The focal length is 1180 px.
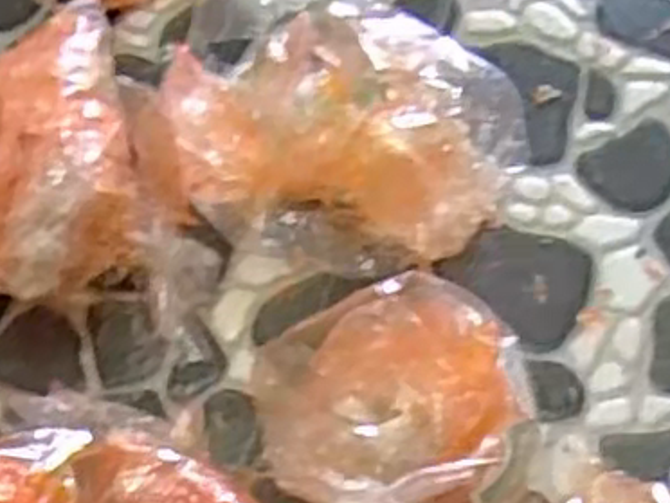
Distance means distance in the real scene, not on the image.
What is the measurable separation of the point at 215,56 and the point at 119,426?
0.231 meters

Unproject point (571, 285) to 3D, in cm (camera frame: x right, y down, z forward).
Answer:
(12.6, 1.8, 62.7)

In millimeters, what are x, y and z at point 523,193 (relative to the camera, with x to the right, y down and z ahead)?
(104, -32, 652)

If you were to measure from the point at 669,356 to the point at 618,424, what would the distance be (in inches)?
1.83

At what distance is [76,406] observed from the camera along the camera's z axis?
55.4cm

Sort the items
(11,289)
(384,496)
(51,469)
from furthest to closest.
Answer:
(11,289), (51,469), (384,496)

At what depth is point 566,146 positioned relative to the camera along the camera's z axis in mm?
664

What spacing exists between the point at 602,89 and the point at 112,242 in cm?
29.5

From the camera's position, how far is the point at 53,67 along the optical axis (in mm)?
581

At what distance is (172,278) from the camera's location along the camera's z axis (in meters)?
0.607

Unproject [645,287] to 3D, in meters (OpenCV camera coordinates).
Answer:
(0.164, 0.019, 0.624)

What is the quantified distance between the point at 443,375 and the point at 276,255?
16.4cm

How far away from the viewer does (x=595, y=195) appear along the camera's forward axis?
0.650 metres

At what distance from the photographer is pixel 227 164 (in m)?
0.608

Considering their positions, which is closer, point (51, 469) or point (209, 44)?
point (51, 469)

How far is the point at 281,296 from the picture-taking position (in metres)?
0.628

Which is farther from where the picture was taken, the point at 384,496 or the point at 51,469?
the point at 51,469

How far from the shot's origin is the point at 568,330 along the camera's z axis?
0.615m

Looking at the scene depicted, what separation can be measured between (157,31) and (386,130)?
0.190 m

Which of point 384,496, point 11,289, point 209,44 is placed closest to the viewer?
point 384,496

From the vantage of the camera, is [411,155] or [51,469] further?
[411,155]

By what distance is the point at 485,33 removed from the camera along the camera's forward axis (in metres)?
0.707

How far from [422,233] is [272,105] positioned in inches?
4.54
